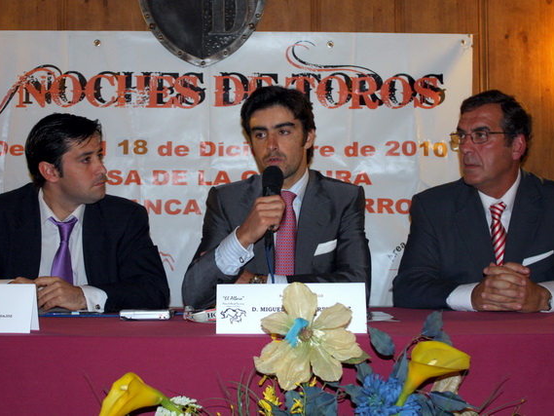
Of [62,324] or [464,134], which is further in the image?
[464,134]

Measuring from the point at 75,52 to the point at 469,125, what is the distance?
6.58 ft

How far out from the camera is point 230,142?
3.27 meters

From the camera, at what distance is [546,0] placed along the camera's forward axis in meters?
3.45

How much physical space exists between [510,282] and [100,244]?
1503 mm

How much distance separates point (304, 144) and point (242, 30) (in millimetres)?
973

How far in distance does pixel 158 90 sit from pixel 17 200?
1.01 metres

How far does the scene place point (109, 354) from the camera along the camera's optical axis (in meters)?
1.22

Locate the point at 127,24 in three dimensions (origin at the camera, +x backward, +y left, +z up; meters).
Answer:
(-3.35, 0.79, 0.97)

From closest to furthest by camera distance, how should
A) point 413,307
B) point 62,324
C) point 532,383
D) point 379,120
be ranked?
point 532,383, point 62,324, point 413,307, point 379,120

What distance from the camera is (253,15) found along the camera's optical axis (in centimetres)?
329

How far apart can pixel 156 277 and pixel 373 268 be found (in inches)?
50.4

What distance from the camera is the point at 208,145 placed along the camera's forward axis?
325 cm

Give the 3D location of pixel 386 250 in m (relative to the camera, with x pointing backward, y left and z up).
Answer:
(-3.27, -0.57, -0.22)

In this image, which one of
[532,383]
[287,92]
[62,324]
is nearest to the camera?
[532,383]

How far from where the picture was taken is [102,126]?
322cm

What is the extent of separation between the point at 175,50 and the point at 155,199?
773 millimetres

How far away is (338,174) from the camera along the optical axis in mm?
3267

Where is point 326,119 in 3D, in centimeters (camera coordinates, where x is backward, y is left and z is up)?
(-327, -26, 46)

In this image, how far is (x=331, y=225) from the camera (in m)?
2.44

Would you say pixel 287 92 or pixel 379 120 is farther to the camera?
pixel 379 120

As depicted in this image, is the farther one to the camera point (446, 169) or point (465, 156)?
point (446, 169)

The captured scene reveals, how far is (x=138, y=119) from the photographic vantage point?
324 centimetres
